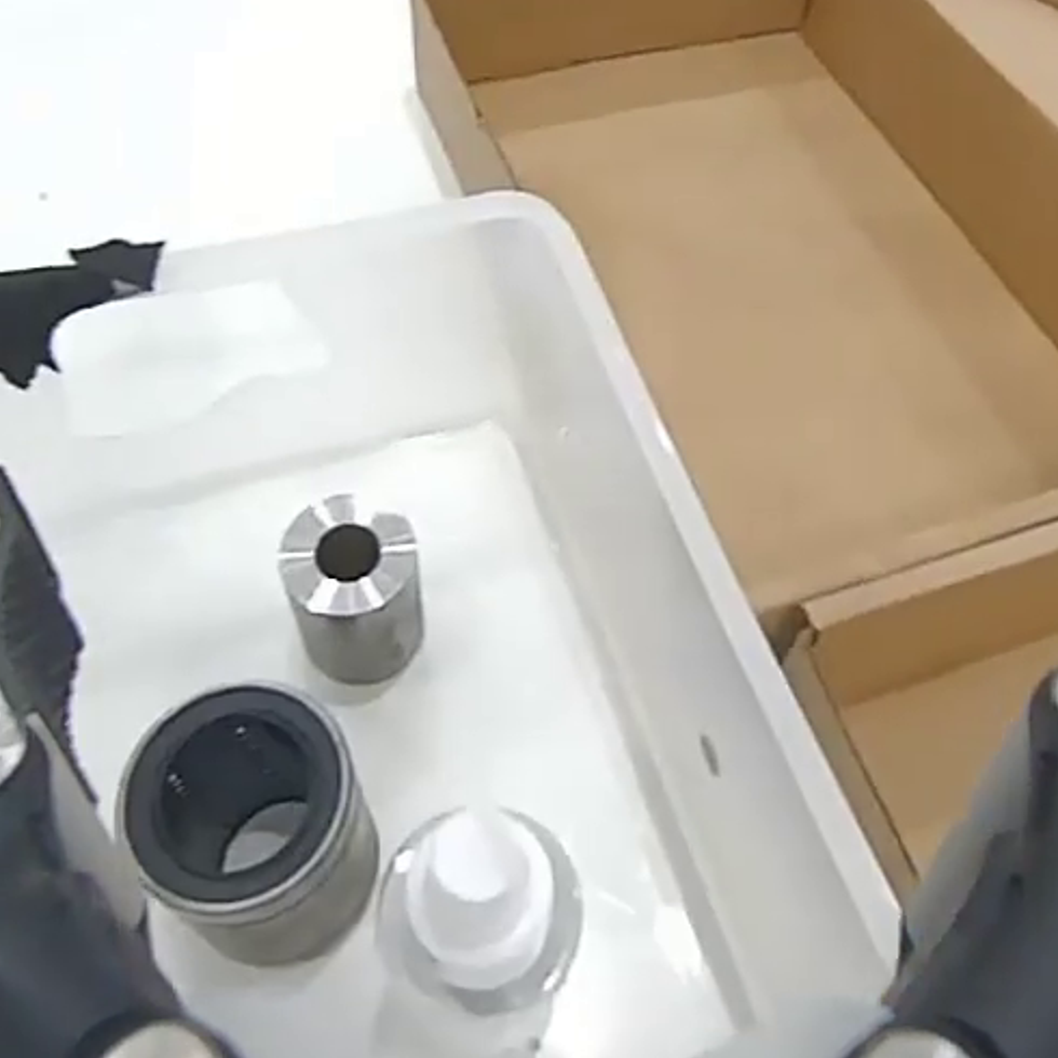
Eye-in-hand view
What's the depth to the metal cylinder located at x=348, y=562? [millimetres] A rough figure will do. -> 294 mm
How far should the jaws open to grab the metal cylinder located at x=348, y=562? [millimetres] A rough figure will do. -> 35 mm
